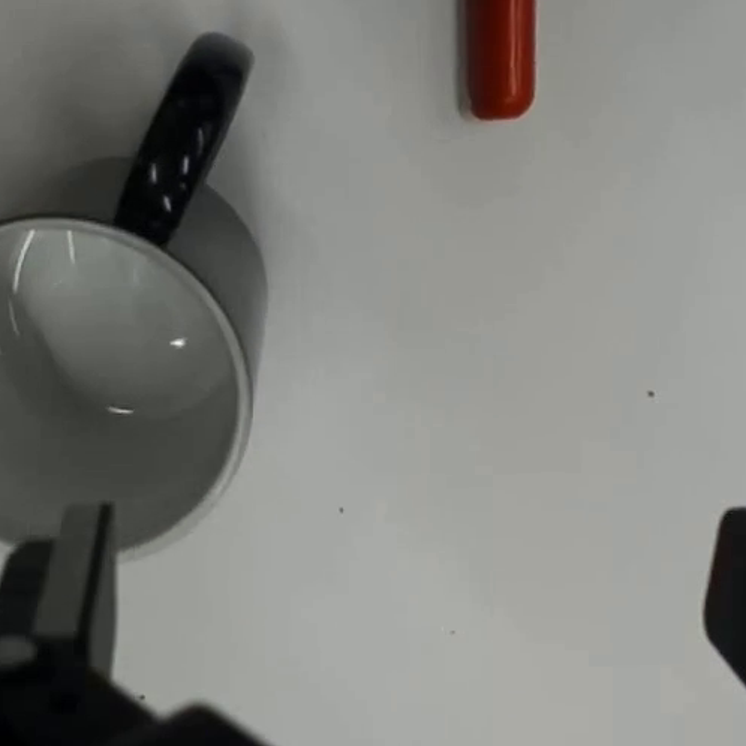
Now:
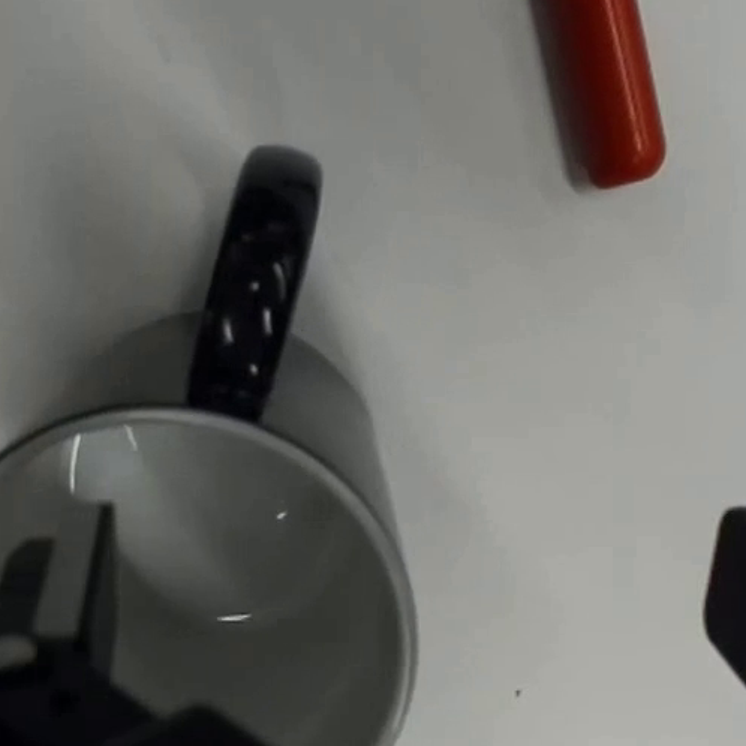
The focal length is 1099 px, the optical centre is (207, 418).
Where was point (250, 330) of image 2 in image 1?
[171, 175]
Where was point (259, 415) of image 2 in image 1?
[167, 243]
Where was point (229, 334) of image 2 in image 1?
[154, 176]
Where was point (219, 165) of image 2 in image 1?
[175, 38]
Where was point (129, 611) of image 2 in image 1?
[39, 398]
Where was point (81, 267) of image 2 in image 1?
[45, 102]
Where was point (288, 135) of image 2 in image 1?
[237, 23]
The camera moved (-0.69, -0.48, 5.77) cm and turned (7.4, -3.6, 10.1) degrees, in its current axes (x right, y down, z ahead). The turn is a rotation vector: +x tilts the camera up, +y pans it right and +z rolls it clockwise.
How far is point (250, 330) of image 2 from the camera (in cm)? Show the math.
Same point in image 1: (171, 175)
Lens distortion: small
With the camera's turn undone = (171, 175) rotated by (-7.4, 3.6, -10.1) degrees = (211, 324)
Disparity in x = 211 - 250 = -39 px
Pixels from centre = 211 - 207 = 4 px
Depth = (focal length * move right - pixels from centre * move ahead) / disparity = (1099 * (-0.69) - 4 * 5.77) / (-39) = (-758.31 - 23.08) / (-39) = -781.39 / (-39) = 20.0 cm
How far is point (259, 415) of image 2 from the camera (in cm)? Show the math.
Same point in image 1: (167, 243)
Lens distortion: small
With the camera's turn undone = (167, 243) rotated by (-7.4, 3.6, -10.1) degrees = (219, 389)
Disparity in x = 219 - 259 = -40 px
Pixels from centre = 219 - 207 = 12 px
Depth = (focal length * move right - pixels from centre * move ahead) / disparity = (1099 * (-0.69) - 12 * 5.77) / (-40) = (-758.31 - 69.24) / (-40) = -827.55 / (-40) = 20.7 cm
